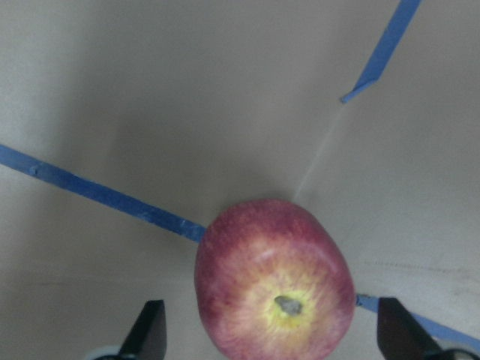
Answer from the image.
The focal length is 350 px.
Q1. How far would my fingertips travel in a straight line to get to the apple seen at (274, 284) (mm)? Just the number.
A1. 27

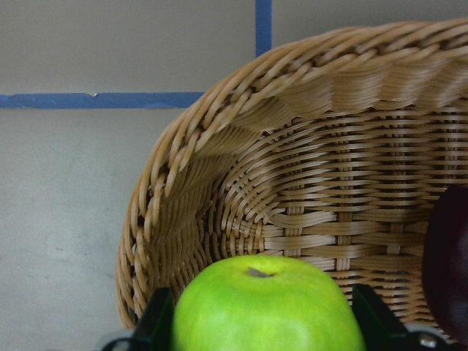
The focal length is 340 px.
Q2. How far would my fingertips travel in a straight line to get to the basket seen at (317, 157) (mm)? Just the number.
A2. 91

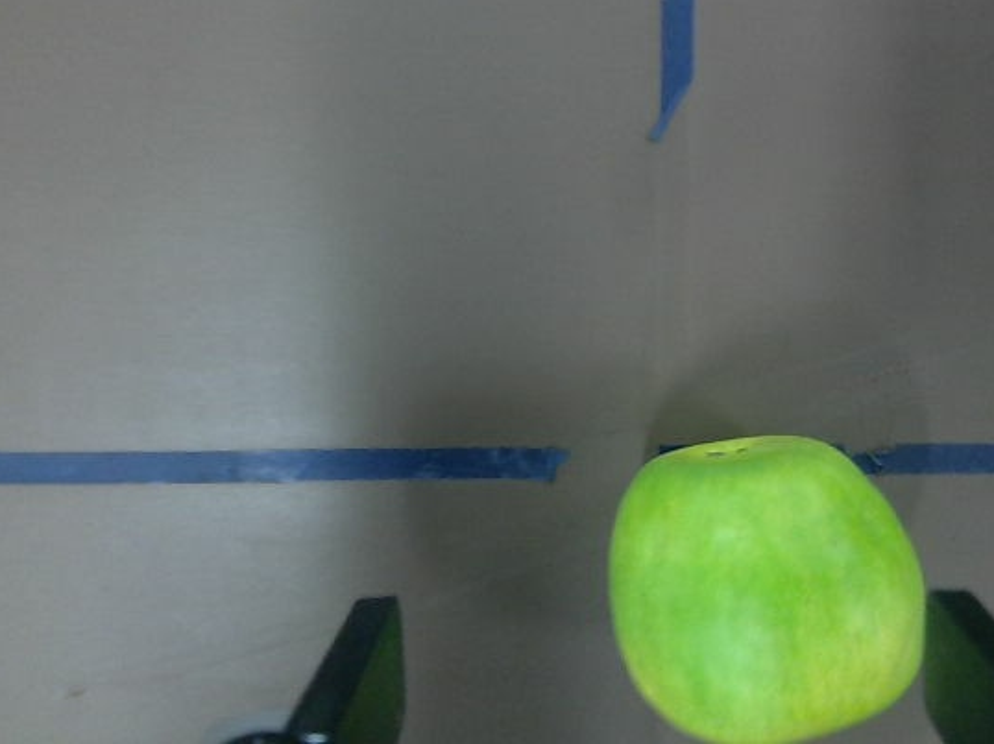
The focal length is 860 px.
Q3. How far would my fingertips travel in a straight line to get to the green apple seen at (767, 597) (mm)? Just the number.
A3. 47

